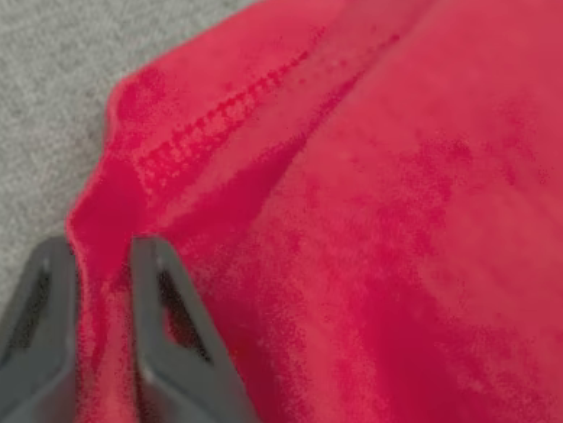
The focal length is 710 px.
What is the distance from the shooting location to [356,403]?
0.088 meters

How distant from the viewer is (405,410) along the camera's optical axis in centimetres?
9.0

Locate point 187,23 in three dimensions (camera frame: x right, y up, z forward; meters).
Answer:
(-0.016, 0.033, 0.124)

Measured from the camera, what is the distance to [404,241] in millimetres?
94

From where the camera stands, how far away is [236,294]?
93mm

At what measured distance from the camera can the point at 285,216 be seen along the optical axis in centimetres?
9.4

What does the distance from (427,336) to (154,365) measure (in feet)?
0.115

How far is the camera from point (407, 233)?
0.095 m

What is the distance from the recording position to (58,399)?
0.071 metres

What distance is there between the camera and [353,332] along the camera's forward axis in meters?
0.091

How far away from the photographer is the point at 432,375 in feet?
0.300

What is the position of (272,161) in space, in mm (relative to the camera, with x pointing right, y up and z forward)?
(-2, 7, 106)

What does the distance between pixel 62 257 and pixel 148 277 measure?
13mm

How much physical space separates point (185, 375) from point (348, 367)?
0.075ft

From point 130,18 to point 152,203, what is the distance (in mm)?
38

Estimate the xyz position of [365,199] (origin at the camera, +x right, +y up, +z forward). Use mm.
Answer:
(10, 2, 95)
